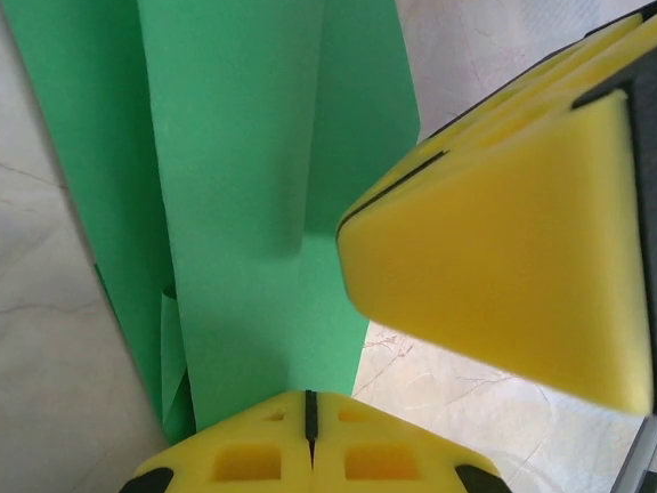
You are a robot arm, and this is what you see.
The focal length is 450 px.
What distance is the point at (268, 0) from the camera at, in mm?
~79 millimeters
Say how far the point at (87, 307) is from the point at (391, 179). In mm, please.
~52 millimeters
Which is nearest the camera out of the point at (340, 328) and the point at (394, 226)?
the point at (394, 226)
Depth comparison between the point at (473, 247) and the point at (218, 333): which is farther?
the point at (218, 333)
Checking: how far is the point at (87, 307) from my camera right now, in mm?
~66 millimeters
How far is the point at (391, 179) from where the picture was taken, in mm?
~75 millimeters
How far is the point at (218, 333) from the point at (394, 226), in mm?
~37 millimeters
